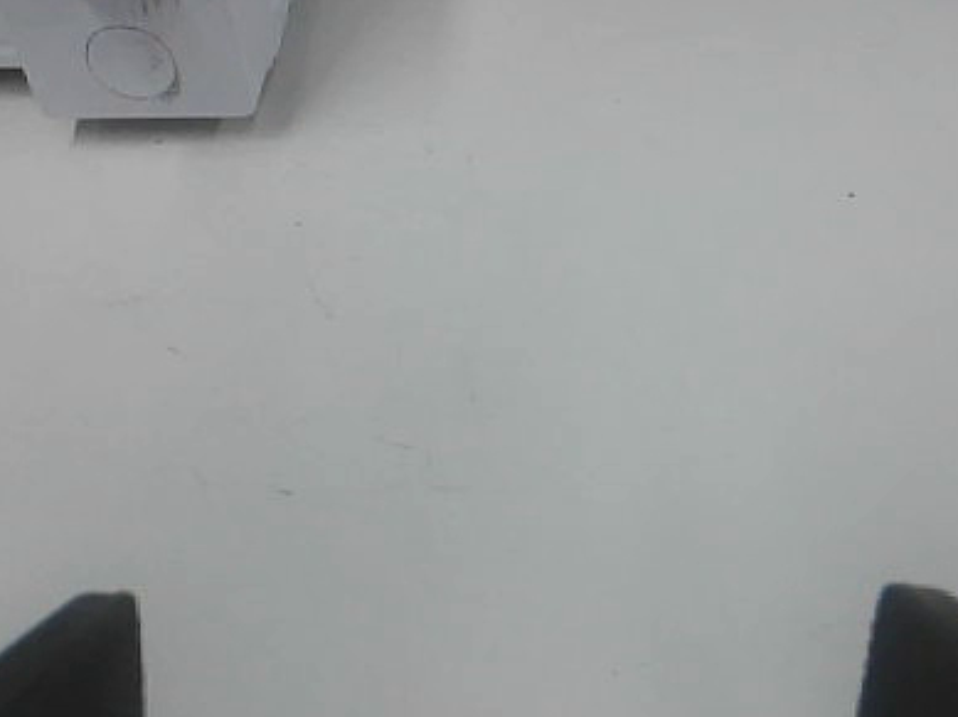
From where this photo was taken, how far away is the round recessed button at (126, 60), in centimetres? approx. 50.2 centimetres
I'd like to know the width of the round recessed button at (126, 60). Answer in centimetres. approx. 3.5 centimetres
